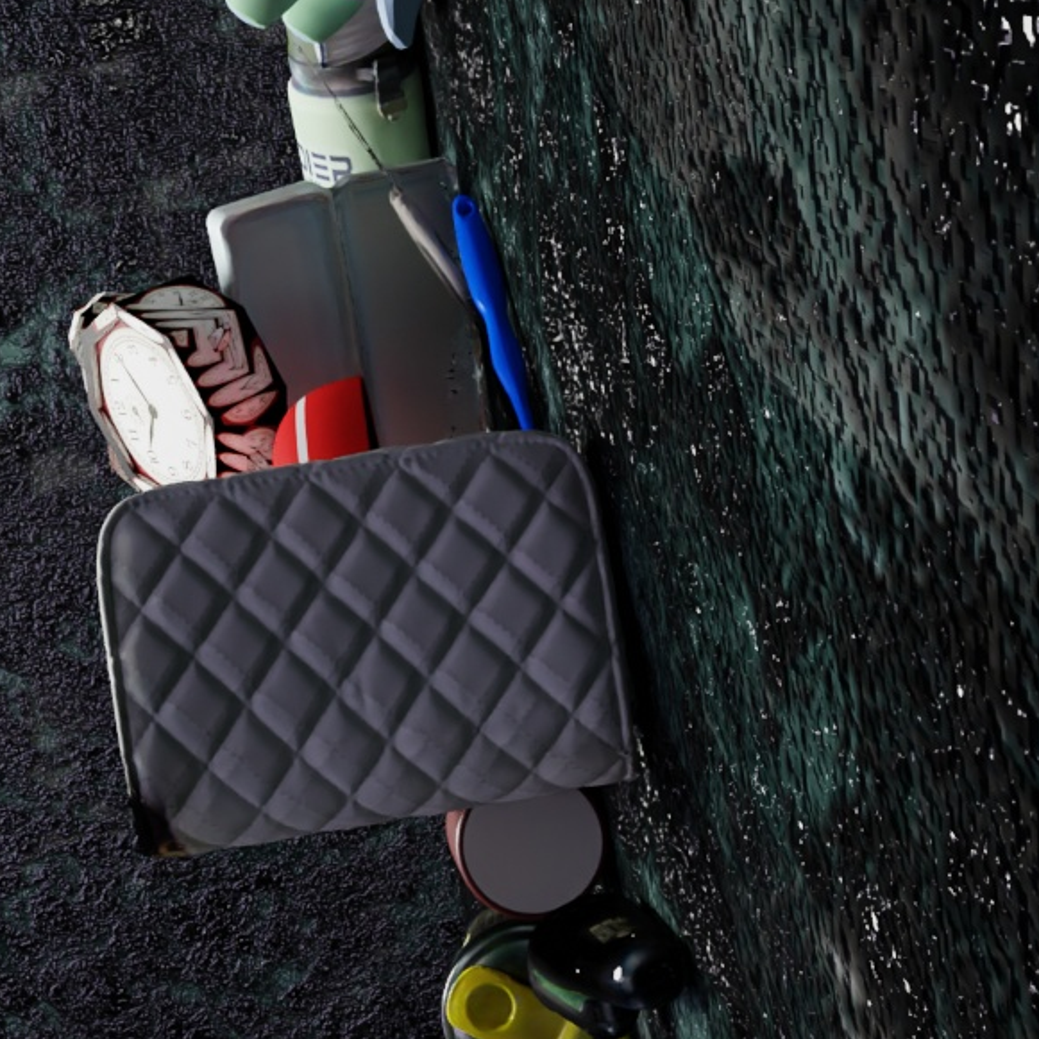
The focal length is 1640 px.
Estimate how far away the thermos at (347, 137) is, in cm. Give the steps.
Edges: (290, 31), (463, 303)
True size across the view ≈ 18.7 cm
Size in pixels = √((463 − 290)² + (303 − 31)²) = 322 px
Distance = focal length × true size ÷ size in pixels = 1640 × 18.7 ÷ 322 = 95.2 cm
